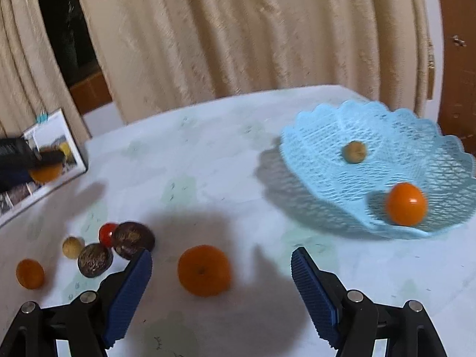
1. Which is the closer of the two, the blue lattice basket or the small orange fruit at [202, 267]?
the small orange fruit
2. I'm curious how wide the small orange fruit at [202, 267] is.
approximately 38 mm
3. how far is it the small orange fruit at [202, 267] to the red tomato at [106, 231]
approximately 127 mm
